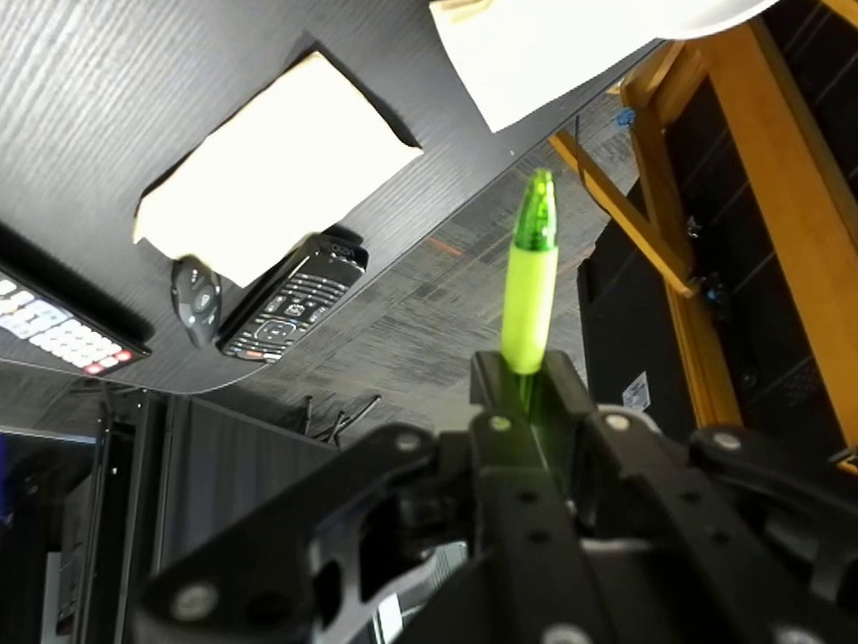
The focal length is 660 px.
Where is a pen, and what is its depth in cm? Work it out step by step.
Location: (529, 309)
Opposite edges: (520, 375), (543, 169)
Apparent size = √((543 − 520)² + (375 − 169)²) = 207 px
Real size ≈ 4.9 cm
Depth = focal length × real size ÷ apparent size = 660 × 4.9 ÷ 207 = 15.6 cm
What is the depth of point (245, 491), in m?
2.097
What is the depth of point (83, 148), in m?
0.358
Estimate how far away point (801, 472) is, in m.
0.110
